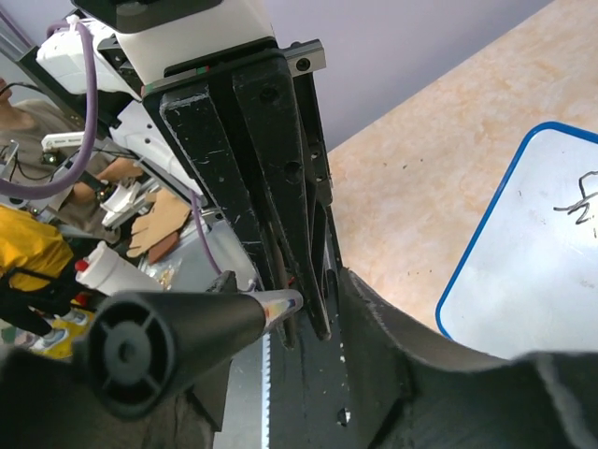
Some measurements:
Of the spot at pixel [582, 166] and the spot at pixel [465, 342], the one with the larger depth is the spot at pixel [465, 342].
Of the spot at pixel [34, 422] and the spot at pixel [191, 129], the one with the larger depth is the spot at pixel [191, 129].
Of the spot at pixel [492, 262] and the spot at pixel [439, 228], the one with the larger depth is the spot at pixel [439, 228].
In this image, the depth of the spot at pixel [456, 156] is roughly 52 cm.
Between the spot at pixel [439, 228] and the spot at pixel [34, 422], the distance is 48 cm.
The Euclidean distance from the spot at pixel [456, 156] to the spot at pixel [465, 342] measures 29 cm.
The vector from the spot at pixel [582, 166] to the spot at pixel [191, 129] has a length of 25 cm.
